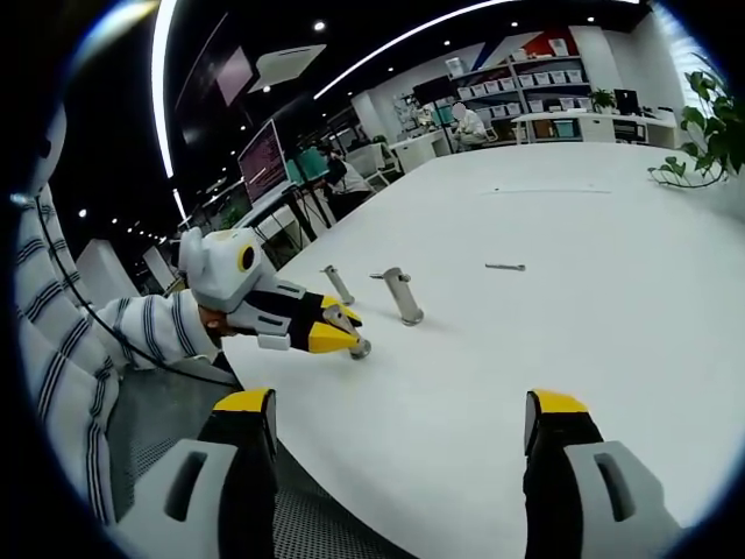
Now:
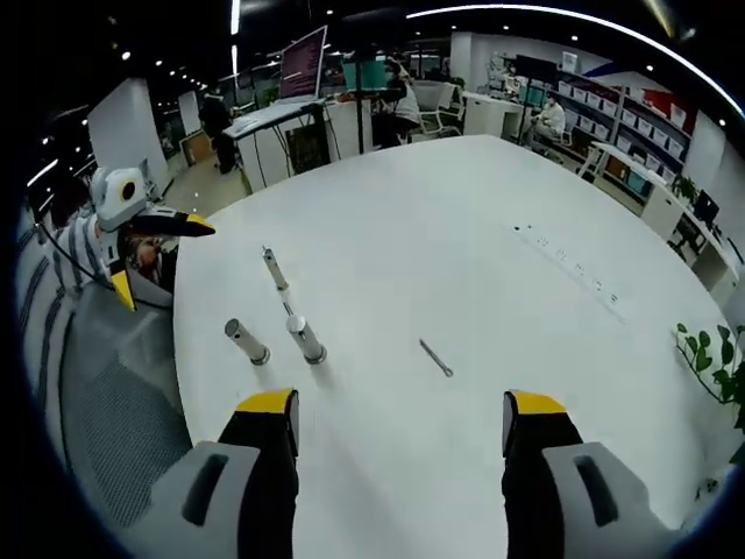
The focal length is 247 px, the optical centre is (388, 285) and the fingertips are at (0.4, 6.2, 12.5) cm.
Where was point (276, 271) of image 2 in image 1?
[340, 286]
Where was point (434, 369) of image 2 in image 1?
[509, 272]
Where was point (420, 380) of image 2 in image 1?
[505, 283]
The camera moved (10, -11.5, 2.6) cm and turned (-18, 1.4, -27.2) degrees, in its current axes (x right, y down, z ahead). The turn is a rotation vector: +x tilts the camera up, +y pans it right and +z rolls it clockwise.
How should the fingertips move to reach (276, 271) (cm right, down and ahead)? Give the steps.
Match in image 1: (340, 286)
Lens distortion: small
Corrected for the turn = (340, 286) rotated by (18, -1.4, 27.2) degrees = (355, 183)
Parallax in y = 183 - 271 = -88 px
Pixels from centre = 183 - 285 = -102 px
Depth = (focal length * move down - pixels from centre * move ahead) / parallax = (247 * (-11.5) - (-102) * 2.6) / (-88) = (-2840.5 - (-265.2)) / (-88) = -2575.3 / (-88) = 29.3 cm
Right of the camera ≈ -14.3 cm
Down from the camera ≈ -1.7 cm
From the fingertips = (right, down, depth) - fingertips = (-14.3, -1.7, 29.3) - (0.4, 6.2, 12.5) = (-14.7, -7.9, 16.8) cm
If I closed now, would that point be between the fingertips? no
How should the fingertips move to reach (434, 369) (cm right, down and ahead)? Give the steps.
Match in image 1: (509, 272)
Lens distortion: small
Corrected for the turn = (509, 272) rotated by (18, -1.4, 27.2) degrees = (516, 253)
Parallax in y = 253 - 369 = -116 px
Pixels from centre = 253 - 285 = -32 px
Depth = (focal length * move down - pixels from centre * move ahead) / parallax = (247 * (-11.5) - (-32) * 2.6) / (-116) = (-2840.5 - (-83.2)) / (-116) = -2757.3 / (-116) = 23.8 cm
Right of the camera ≈ 4.7 cm
Down from the camera ≈ 8.5 cm
From the fingertips = (right, down, depth) - fingertips = (4.7, 8.5, 23.8) - (0.4, 6.2, 12.5) = (4.3, 2.3, 11.3) cm
If I closed now, would that point be between the fingertips? no
